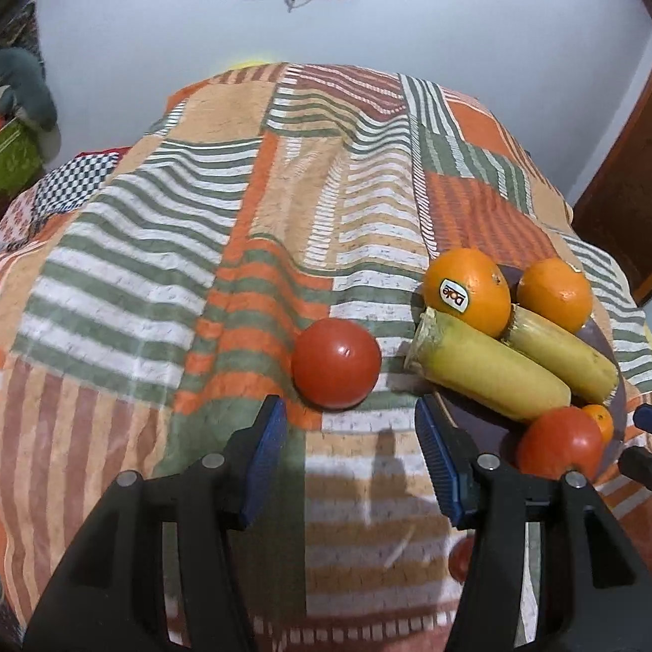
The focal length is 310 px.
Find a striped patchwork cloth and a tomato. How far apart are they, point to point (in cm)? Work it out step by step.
Striped patchwork cloth: at (286, 197), depth: about 23.3 cm
Tomato: at (336, 360), depth: about 14.8 cm
Gap in the image plane: about 12.9 cm
Depth gap = 23.3 - 14.8 = 8.5 cm
Straight-line distance = sqrt(gap in the image plane^2 + depth gap^2) = sqrt(12.9^2 + 8.5^2) = 15.4 cm
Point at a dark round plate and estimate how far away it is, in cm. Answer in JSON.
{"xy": [495, 433], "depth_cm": 15.9}
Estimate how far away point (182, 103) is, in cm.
27.7
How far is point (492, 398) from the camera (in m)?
0.149
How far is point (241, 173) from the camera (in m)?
0.260
